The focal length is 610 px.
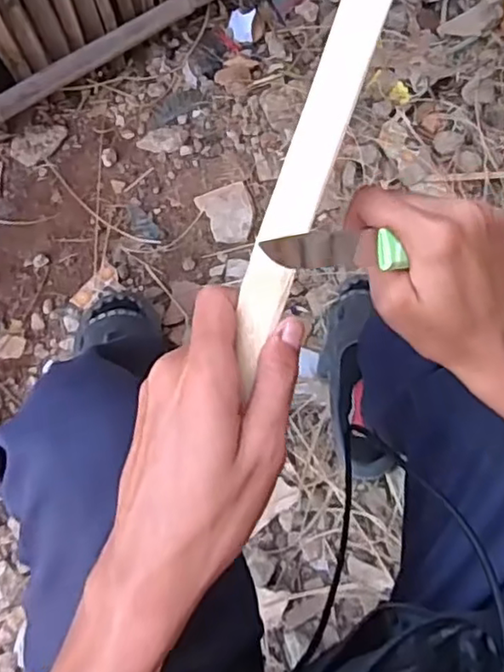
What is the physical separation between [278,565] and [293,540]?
0.037 meters

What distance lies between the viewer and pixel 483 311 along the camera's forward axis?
34.8 centimetres

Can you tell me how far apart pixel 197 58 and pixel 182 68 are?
39 mm

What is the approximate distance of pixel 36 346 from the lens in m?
1.038

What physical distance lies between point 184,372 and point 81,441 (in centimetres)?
15.8

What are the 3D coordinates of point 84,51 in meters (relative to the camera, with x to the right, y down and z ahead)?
(-0.317, -0.540, 1.065)

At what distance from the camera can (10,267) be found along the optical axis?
1082mm

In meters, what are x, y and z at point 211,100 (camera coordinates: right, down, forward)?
(-0.083, -0.486, 1.170)

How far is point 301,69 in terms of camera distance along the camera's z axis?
1.174m

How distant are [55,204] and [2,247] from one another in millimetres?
120

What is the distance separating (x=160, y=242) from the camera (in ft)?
3.604

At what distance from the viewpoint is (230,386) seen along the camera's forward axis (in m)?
0.314

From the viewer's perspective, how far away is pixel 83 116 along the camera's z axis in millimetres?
1175

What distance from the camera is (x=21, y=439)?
1.440 ft

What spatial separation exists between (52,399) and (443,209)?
296 millimetres

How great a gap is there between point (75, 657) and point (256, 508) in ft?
0.344

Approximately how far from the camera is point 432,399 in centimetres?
51.1

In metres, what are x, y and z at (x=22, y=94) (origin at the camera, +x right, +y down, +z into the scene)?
(-0.417, -0.442, 1.043)
